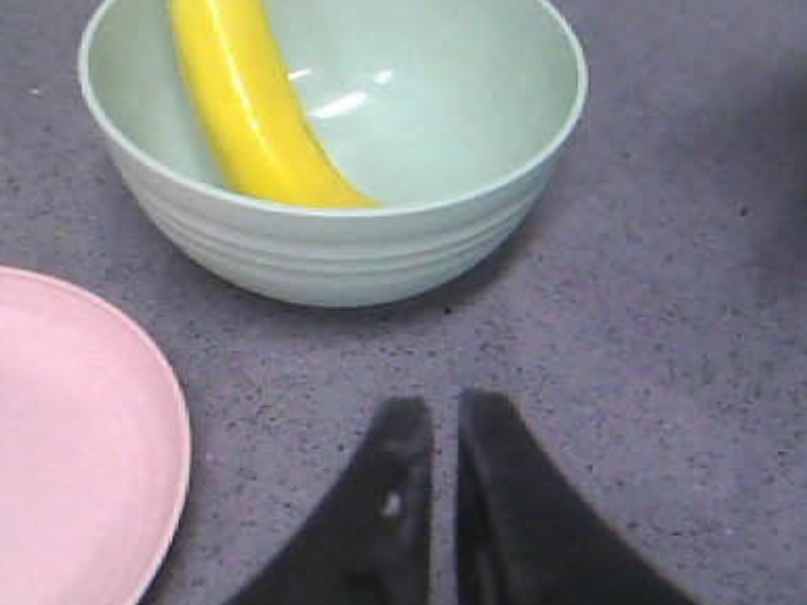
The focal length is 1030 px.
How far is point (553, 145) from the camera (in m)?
0.37
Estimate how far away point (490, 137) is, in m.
0.47
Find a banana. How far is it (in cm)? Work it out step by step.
Location: (270, 156)
Opposite edges: (193, 103), (280, 57)
Span in pixels = √((280 - 193)² + (103 - 57)²) = 98 px
True span ≈ 4.0 cm
Distance = focal length · true span / span in pixels = 1030 · 4.0 / 98 = 42.0 cm
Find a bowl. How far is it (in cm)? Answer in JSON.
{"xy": [438, 76], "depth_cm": 49.3}
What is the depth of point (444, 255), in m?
0.37
